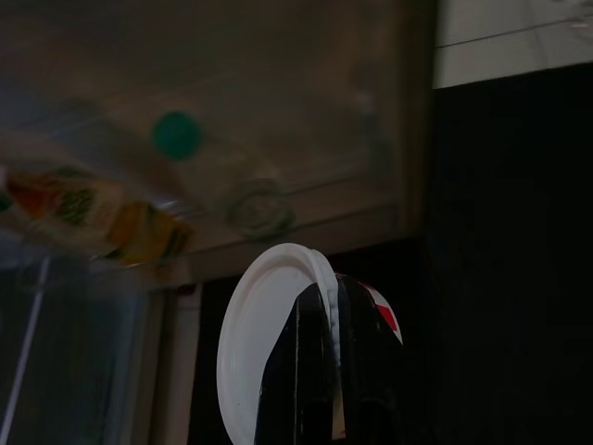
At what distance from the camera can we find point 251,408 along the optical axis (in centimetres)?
13.2

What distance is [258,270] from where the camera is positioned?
0.499 ft

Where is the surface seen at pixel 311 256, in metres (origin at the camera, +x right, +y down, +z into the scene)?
(0.005, 0.012, 0.116)

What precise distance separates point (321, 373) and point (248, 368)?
0.252ft

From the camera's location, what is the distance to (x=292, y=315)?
8.0cm

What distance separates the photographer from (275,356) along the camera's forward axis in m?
0.07

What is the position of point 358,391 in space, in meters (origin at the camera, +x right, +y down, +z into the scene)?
(0.012, 0.034, 0.073)

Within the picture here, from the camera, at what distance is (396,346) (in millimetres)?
75

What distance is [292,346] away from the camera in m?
0.07

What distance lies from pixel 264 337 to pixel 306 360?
0.08 m

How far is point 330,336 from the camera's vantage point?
0.08 meters

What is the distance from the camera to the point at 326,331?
78 millimetres

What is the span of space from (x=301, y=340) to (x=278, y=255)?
0.233ft

